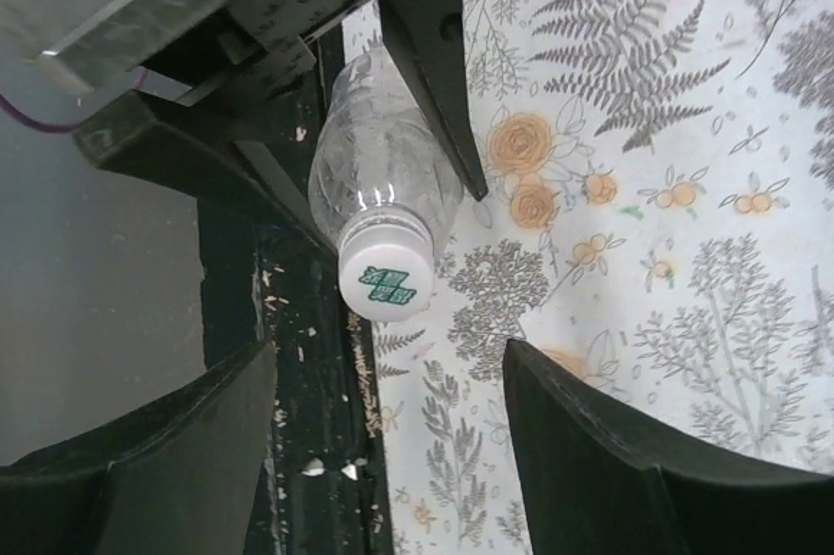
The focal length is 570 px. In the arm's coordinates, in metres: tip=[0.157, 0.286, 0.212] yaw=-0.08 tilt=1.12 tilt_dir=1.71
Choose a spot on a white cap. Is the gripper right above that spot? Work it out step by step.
White cap: pixel (386, 250)
Where the gripper would land: (535, 373)
Error right in the image ≈ -0.006 m
Error up in the image ≈ 0.030 m
Image right, in the arm's axes = (cos(yaw), sin(yaw)) = (cos(-0.08), sin(-0.08)) = (0.997, -0.080)
Image up, in the arm's axes = (-sin(yaw), cos(yaw)) = (0.080, 0.997)
Move = error right × image right + error up × image up = -0.006 × (0.997, -0.080) + 0.030 × (0.080, 0.997) = (-0.004, 0.030) m
New position = tip + move = (0.157, 0.286) + (-0.004, 0.030) = (0.153, 0.316) m
Length of the move = √((-0.004)² + 0.030²) = 0.030 m
Lined up (within 0.02 m)? 0.030 ≥ 0.02, so no
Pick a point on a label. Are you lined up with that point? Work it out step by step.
Label: pixel (386, 281)
Where the gripper would land: (535, 373)
Error right in the image ≈ -0.009 m
Error up in the image ≈ 0.022 m
Image right, in the arm's axes = (cos(yaw), sin(yaw)) = (cos(-0.08), sin(-0.08)) = (0.997, -0.080)
Image up, in the arm's axes = (-sin(yaw), cos(yaw)) = (0.080, 0.997)
Move = error right × image right + error up × image up = -0.009 × (0.997, -0.080) + 0.022 × (0.080, 0.997) = (-0.007, 0.023) m
New position = tip + move = (0.157, 0.286) + (-0.007, 0.023) = (0.150, 0.309) m
Length of the move = √((-0.007)² + 0.023²) = 0.024 m
Lined up (within 0.02 m)? 0.024 ≥ 0.02, so no
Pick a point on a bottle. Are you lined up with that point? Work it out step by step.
Bottle: pixel (386, 190)
Where the gripper would land: (535, 373)
Error right in the image ≈ -0.016 m
Error up in the image ≈ 0.057 m
Image right, in the arm's axes = (cos(yaw), sin(yaw)) = (cos(-0.08), sin(-0.08)) = (0.997, -0.080)
Image up, in the arm's axes = (-sin(yaw), cos(yaw)) = (0.080, 0.997)
Move = error right × image right + error up × image up = -0.016 × (0.997, -0.080) + 0.057 × (0.080, 0.997) = (-0.011, 0.058) m
New position = tip + move = (0.157, 0.286) + (-0.011, 0.058) = (0.146, 0.344) m
Length of the move = √((-0.011)² + 0.058²) = 0.059 m
Lined up (within 0.02 m)? 0.059 ≥ 0.02, so no
